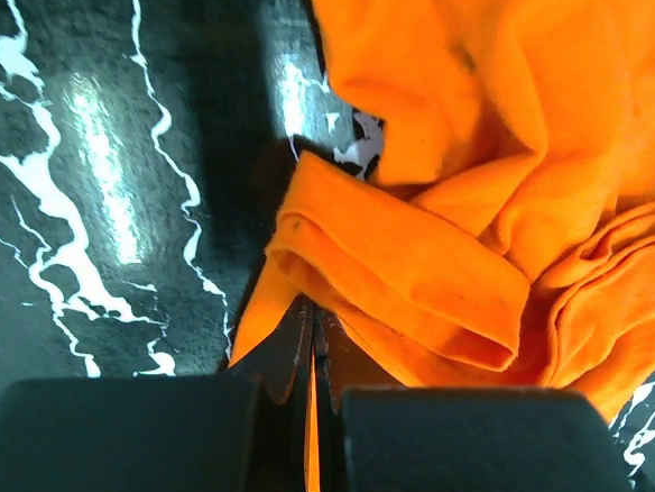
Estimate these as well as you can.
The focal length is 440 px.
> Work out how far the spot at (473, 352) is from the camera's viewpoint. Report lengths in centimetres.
15 centimetres
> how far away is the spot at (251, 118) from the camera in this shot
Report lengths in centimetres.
13 centimetres
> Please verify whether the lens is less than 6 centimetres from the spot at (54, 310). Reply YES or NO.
NO
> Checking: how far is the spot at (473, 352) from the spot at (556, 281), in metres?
0.04 metres
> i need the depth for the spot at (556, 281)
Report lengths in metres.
0.16 metres
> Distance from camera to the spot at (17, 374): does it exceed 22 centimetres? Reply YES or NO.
NO
